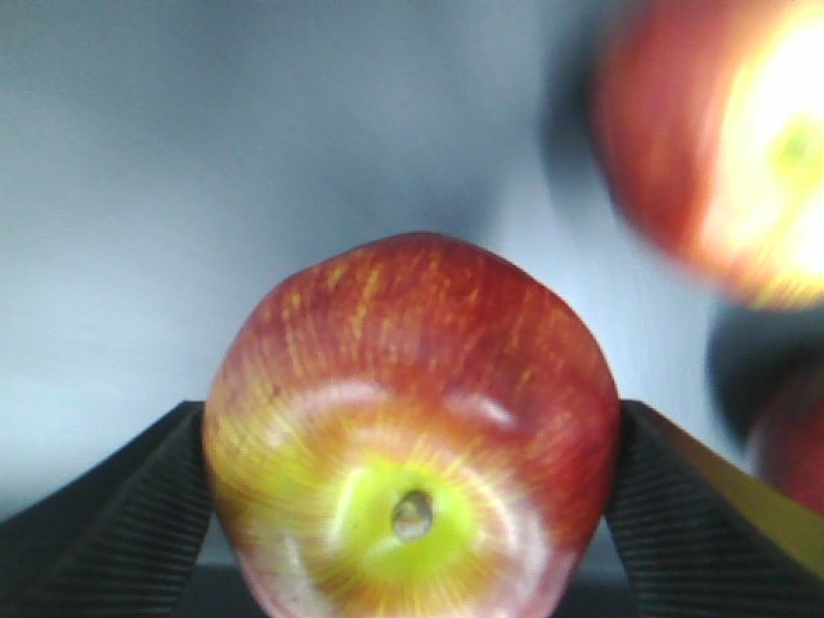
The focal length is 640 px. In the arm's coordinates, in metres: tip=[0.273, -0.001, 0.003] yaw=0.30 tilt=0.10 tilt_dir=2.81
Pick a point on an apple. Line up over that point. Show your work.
Apple: at (410, 419)
Where the gripper would land: (411, 447)
Gap right in the image ≈ 0.001 m
Gap up in the image ≈ 0.018 m
Image right, in the arm's axes = (cos(yaw), sin(yaw)) = (cos(0.30), sin(0.30)) = (0.955, 0.296)
Image up, in the arm's axes = (-sin(yaw), cos(yaw)) = (-0.296, 0.955)
Move = gap right × image right + gap up × image up = 0.001 × (0.955, 0.296) + 0.018 × (-0.296, 0.955) = (-0.004, 0.017) m
Target = tip + move = (0.273, -0.001) + (-0.004, 0.017) = (0.269, 0.016) m
Distance to move = √((-0.004)² + 0.017²) = 0.017 m
Lined up to begin with (within 0.02 m)? 0.017 < 0.02, so yes
